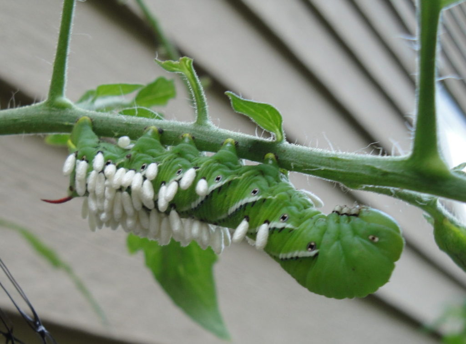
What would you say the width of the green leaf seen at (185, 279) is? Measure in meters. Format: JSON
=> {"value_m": 0.014}
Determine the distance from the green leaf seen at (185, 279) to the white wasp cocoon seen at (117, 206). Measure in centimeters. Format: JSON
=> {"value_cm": 2.7}
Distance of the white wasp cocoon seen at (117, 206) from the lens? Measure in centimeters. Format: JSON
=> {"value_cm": 13.9}
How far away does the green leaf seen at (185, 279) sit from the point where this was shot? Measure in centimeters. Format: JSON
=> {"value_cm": 15.6}
